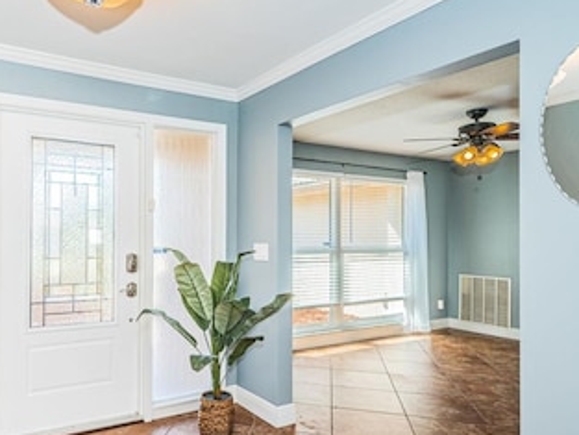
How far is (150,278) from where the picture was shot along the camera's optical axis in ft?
9.68

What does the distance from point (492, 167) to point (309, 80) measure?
459 cm

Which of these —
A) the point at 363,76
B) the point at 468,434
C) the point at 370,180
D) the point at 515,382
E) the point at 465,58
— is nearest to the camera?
the point at 465,58

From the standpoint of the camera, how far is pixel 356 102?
8.89 ft

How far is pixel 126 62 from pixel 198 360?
1.97 metres

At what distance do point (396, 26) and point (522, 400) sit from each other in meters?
1.79

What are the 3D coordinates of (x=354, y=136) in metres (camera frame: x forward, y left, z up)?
(5.29, -0.63, 0.89)

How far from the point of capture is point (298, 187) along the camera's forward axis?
5.51 meters

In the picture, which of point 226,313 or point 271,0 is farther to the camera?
point 226,313

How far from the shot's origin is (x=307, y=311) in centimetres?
550

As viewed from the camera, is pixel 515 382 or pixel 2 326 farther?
pixel 515 382

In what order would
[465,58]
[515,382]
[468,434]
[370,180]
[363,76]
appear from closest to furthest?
[465,58] → [363,76] → [468,434] → [515,382] → [370,180]

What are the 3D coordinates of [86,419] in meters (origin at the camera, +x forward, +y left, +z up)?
(2.60, 1.37, -1.36)

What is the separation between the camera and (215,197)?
3.35 m

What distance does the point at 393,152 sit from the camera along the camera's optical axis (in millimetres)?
6308

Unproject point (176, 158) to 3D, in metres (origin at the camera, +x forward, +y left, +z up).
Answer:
(3.26, 0.90, 0.45)

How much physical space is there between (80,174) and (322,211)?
3483 mm

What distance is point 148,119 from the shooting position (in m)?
2.99

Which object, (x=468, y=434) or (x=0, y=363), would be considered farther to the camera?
(x=468, y=434)

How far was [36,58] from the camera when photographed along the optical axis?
248 cm

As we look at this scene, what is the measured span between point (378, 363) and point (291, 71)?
3.26 meters

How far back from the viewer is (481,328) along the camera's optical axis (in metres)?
6.64

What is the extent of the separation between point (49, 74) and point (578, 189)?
108 inches
